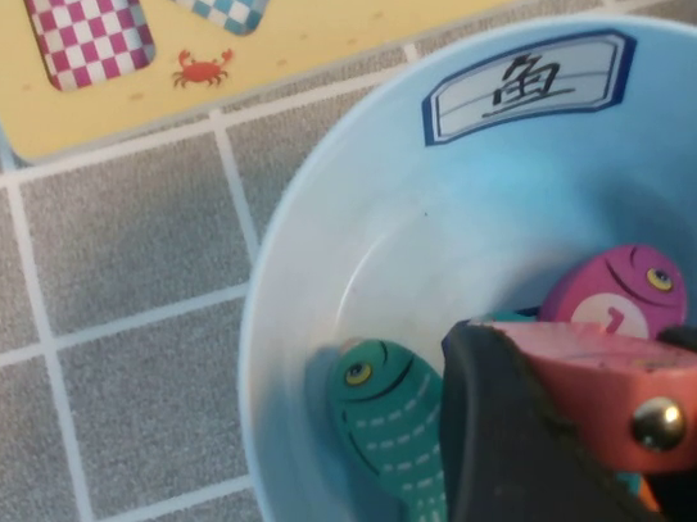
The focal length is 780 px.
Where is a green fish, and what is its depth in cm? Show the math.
Location: (389, 420)
Edge pixels: (383, 340), (388, 492)
Size in pixels = √((388 − 383)² + (492 − 340)²) = 152 px
Physical size ≈ 2.8 cm
Distance from the camera = focal length × physical size ÷ size in pixels = 780 × 2.8 ÷ 152 = 14.4 cm
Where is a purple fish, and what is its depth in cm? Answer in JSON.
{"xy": [620, 298], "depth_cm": 15.3}
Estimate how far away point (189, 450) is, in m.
0.163
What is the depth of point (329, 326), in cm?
16.2
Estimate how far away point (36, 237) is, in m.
0.173
